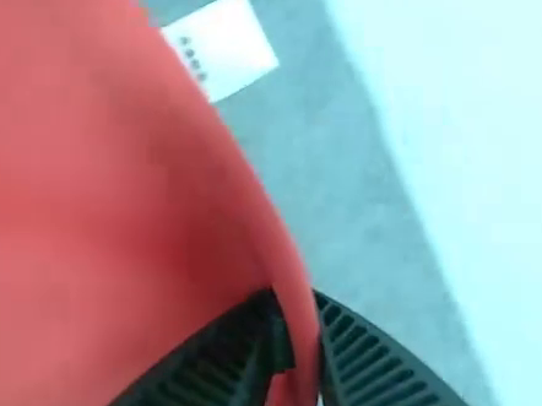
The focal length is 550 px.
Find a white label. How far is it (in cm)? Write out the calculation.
Pixel: (221, 47)
Edges: (201, 7), (241, 88)
Size in the image = sqrt((241 - 201)**2 + (88 - 7)**2) = 90 px
Actual size ~ 4.4 cm
Distance from the camera = focal length * actual size / size in the image = 550 * 4.4 / 90 = 26.9 cm
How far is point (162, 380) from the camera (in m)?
0.10
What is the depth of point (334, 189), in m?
0.35
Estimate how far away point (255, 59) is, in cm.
29.9
